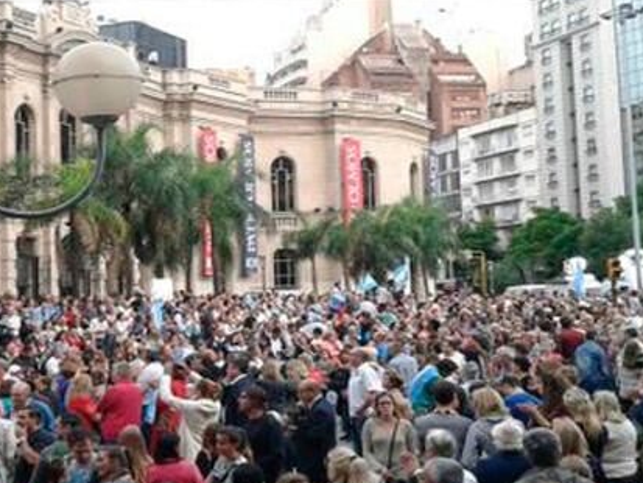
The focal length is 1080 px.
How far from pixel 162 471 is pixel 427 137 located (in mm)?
61173

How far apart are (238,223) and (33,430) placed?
34.7 m

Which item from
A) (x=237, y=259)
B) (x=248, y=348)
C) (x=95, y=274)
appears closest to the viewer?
(x=248, y=348)

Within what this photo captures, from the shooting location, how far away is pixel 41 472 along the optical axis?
6750 millimetres

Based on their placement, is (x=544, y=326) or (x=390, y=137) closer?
(x=544, y=326)

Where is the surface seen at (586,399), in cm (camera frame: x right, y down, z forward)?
(201, 121, 848)

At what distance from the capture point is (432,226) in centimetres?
5436

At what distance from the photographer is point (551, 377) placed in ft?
30.9

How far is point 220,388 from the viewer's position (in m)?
13.0

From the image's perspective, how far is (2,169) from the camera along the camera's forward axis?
36.8 m

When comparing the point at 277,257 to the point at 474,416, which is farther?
the point at 277,257

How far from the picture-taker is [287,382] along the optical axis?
1236 cm

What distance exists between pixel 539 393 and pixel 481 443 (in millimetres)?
3134

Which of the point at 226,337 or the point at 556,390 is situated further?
the point at 226,337

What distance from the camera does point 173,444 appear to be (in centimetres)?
710

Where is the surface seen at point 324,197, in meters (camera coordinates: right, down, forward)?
(0.15, -2.44, 60.32)

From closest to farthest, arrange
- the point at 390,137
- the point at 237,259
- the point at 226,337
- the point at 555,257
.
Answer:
the point at 226,337
the point at 237,259
the point at 390,137
the point at 555,257

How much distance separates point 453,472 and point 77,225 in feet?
101

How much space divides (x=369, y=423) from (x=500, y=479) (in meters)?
1.73

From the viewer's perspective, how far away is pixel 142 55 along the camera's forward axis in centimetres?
5997

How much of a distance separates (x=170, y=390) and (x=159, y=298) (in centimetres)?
1894

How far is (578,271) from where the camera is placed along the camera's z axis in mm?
35769

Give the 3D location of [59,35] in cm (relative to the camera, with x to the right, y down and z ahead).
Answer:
(-1077, -852, 4429)
